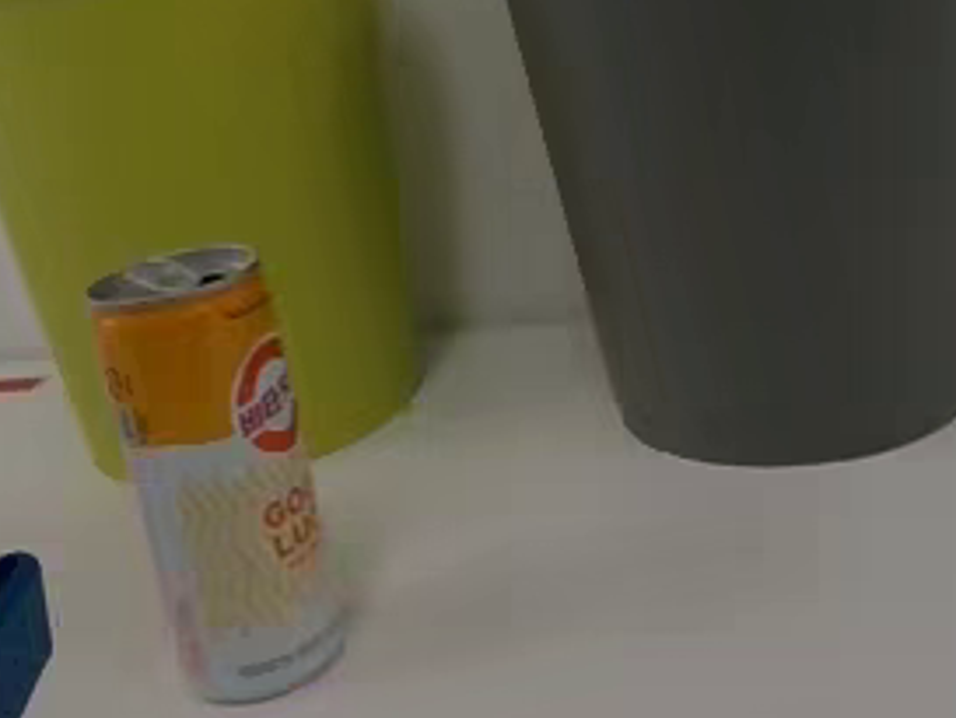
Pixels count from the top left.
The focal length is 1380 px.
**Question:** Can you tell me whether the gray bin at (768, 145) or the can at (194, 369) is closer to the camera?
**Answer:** The can

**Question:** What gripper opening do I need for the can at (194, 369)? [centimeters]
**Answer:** 5.0 cm

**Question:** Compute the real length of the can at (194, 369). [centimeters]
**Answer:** 13.7 cm

